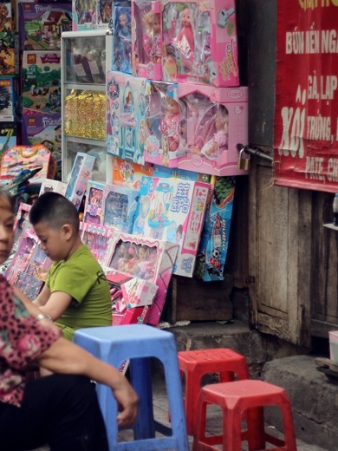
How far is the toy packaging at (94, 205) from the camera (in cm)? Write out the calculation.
Endpoints: (97, 181), (92, 223)
Real size ~ 29.7 cm
Size in the image = sqrt((97 - 92)**2 + (223 - 181)**2) = 42 px
Focal length ~ 1120 px
Distance from the camera = focal length * real size / size in the image = 1120 * 29.7 / 42 = 792.0 cm
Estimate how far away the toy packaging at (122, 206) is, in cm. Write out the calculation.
Endpoints: (125, 187), (116, 229)
Real size ~ 29.1 cm
Size in the image = sqrt((125 - 116)**2 + (229 - 187)**2) = 43 px
Distance from the camera = focal length * real size / size in the image = 1120 * 29.1 / 43 = 758.0 cm
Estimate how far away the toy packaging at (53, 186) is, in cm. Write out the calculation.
Endpoints: (40, 186), (66, 187)
Real size ~ 19.4 cm
Size in the image = sqrt((66 - 40)**2 + (187 - 186)**2) = 26 px
Distance from the camera = focal length * real size / size in the image = 1120 * 19.4 / 26 = 835.7 cm
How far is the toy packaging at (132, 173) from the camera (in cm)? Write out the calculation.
Endpoints: (111, 166), (153, 175)
Real size ~ 29.7 cm
Size in the image = sqrt((153 - 111)**2 + (175 - 166)**2) = 43 px
Distance from the camera = focal length * real size / size in the image = 1120 * 29.7 / 43 = 773.6 cm
